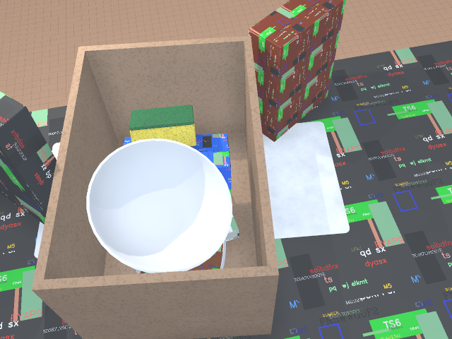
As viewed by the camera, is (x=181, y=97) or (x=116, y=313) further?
(x=181, y=97)

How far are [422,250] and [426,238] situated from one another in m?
0.023

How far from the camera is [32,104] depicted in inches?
82.25

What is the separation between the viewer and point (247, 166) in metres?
0.839

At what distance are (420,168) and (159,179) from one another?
473mm

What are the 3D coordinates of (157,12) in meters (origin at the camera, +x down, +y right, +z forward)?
(-0.806, -0.353, 2.421)

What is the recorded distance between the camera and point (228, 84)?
0.777m

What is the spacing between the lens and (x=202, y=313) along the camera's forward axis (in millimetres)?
584

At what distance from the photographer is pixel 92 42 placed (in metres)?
2.310

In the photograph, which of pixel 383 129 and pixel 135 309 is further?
pixel 383 129

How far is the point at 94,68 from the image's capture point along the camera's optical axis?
73.4cm

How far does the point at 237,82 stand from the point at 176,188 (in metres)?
0.237

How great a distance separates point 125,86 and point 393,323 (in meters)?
0.547

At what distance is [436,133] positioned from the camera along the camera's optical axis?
2.851 ft

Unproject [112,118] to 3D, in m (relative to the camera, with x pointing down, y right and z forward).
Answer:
(-0.090, -0.200, 0.832)

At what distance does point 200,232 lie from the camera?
1.976 ft

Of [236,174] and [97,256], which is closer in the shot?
[97,256]
